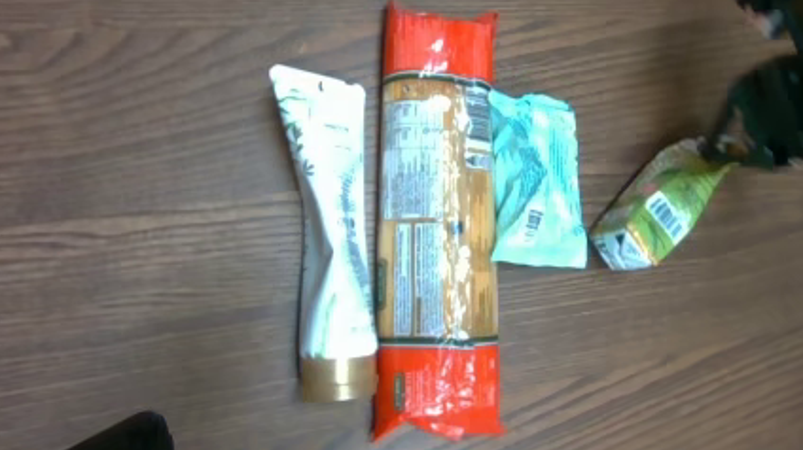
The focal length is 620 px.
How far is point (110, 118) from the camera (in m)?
0.394
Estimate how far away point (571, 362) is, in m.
0.467
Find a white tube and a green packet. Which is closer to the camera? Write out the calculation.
White tube: pixel (322, 104), depth ≈ 39.9 cm
Green packet: pixel (646, 222), depth ≈ 44.7 cm
Depths: 39.9 < 44.7
Closer: white tube
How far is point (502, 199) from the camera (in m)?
0.447
